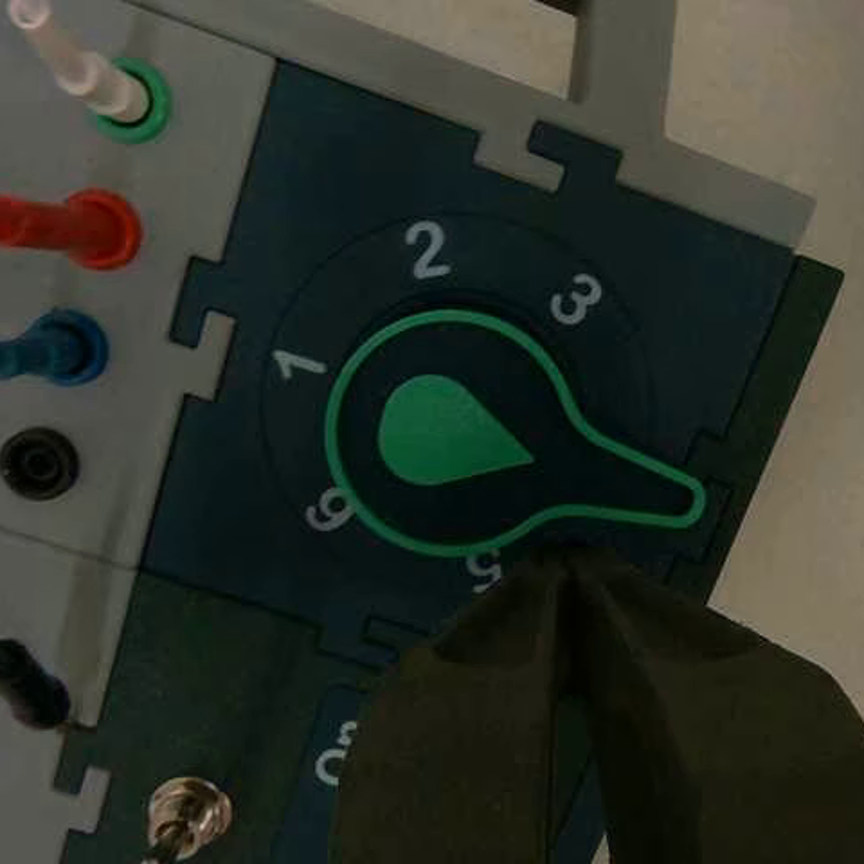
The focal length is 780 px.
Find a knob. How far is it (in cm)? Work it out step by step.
Position in the image: (445, 434)
Edge pixels: (495, 317), (522, 535)
Size in pixels = sqrt((522 - 495)**2 + (535 - 317)**2) = 220 px
Actual size ~ 3.8 cm
Distance from the camera = focal length * actual size / size in pixels = 780 * 3.8 / 220 = 13.5 cm
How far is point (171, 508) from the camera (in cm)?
15.0
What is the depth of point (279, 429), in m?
0.148
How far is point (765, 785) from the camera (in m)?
0.070
